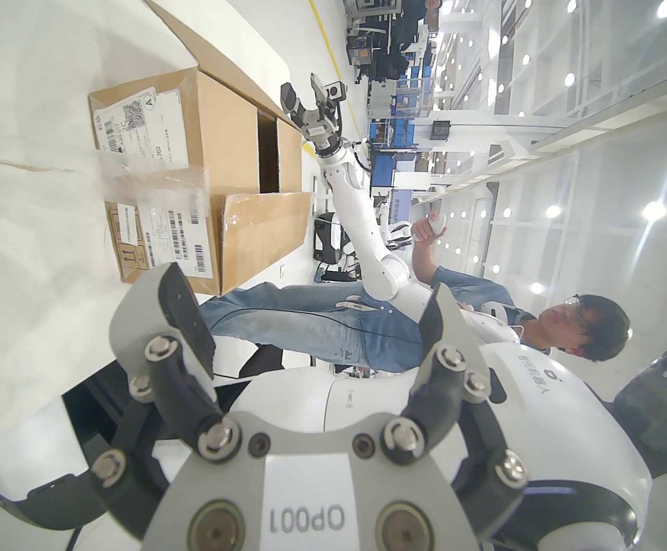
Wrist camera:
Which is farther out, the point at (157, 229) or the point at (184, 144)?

the point at (157, 229)

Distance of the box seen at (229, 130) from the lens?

28.3 cm

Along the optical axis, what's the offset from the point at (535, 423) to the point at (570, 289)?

304.0 cm

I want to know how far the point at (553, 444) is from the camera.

26.7 cm

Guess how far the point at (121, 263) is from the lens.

33.4 cm

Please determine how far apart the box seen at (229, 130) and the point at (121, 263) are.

23.2 cm

